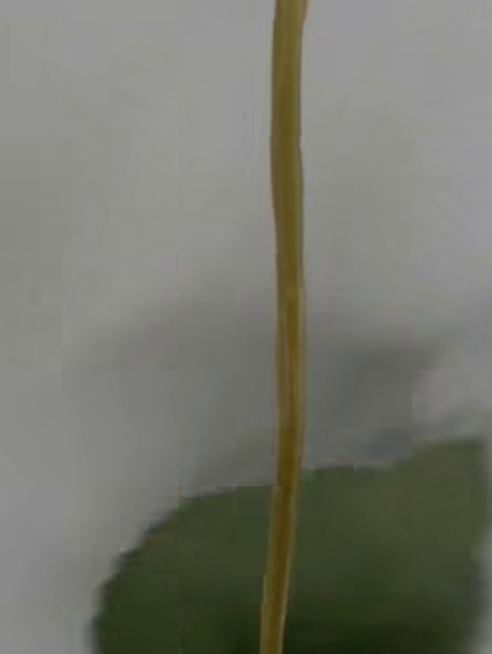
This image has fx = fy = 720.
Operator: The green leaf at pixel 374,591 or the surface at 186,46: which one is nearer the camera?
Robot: The surface at 186,46.
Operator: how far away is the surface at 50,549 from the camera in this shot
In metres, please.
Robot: It's roughly 0.188 metres from the lens.
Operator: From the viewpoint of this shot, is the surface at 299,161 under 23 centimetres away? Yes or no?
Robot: yes
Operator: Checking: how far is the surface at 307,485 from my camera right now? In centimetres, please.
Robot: 17.5 centimetres, roughly.
